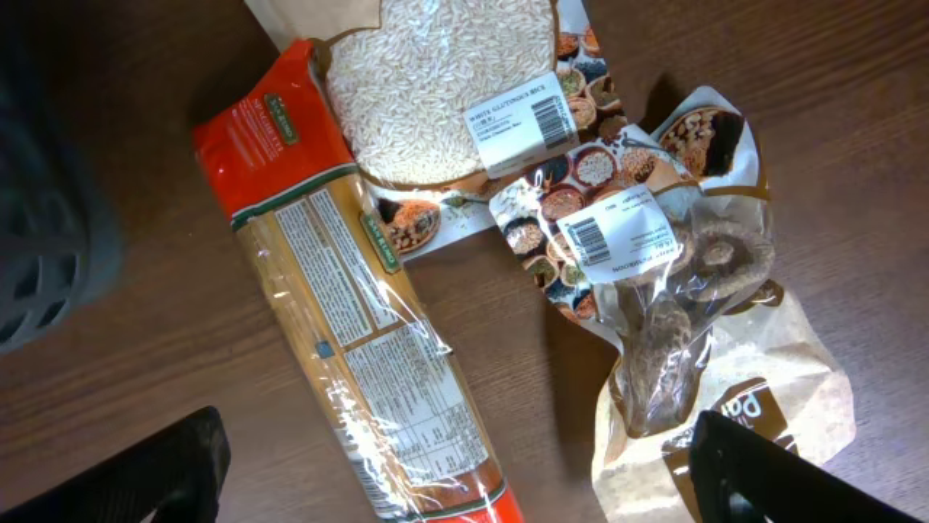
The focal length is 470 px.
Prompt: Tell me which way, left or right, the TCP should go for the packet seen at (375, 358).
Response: Left.

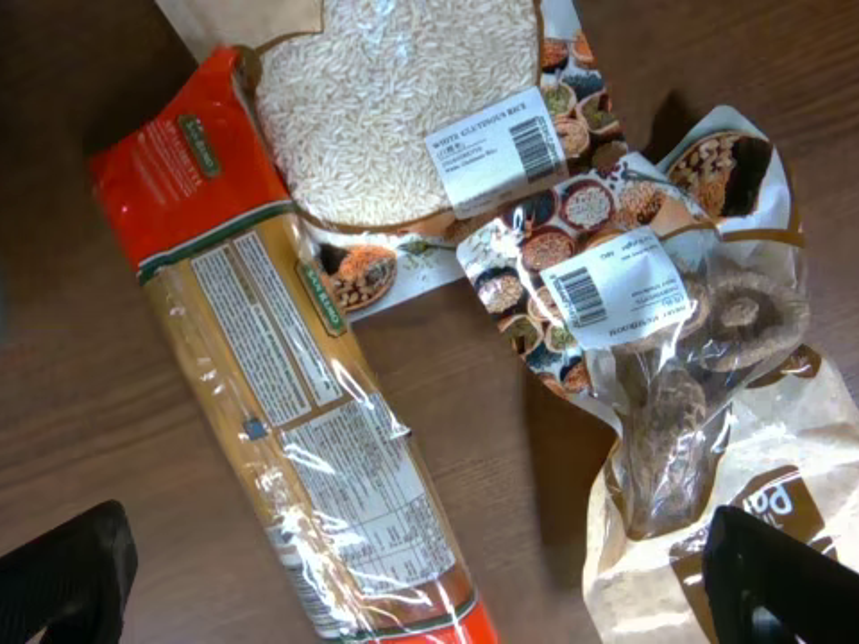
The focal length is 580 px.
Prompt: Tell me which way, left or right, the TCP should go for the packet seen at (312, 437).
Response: Left.

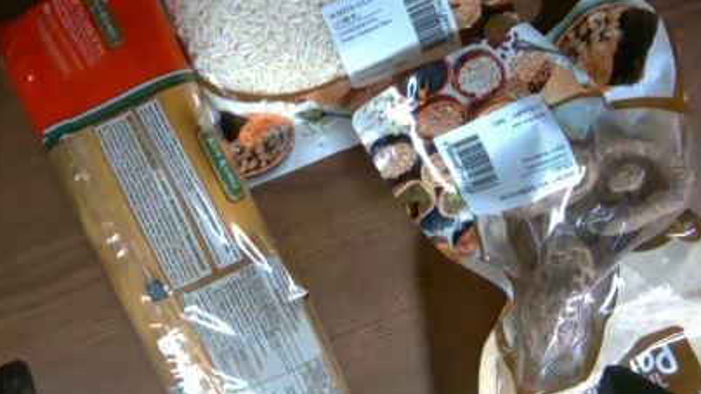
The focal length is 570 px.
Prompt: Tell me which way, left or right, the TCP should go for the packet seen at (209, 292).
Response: Left.

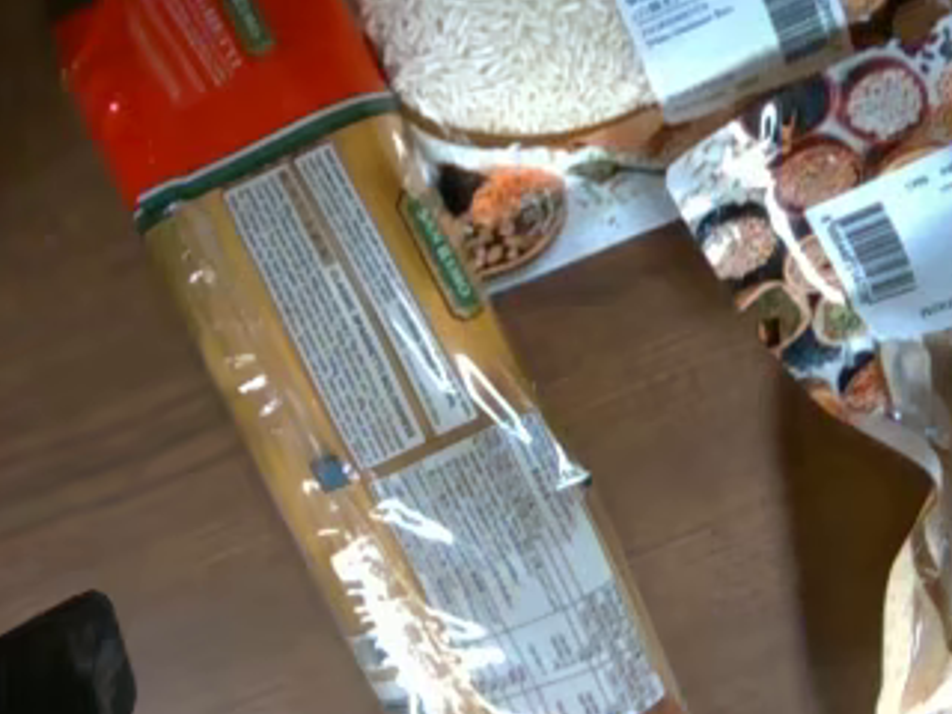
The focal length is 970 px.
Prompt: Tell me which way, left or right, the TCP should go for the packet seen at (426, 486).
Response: Left.

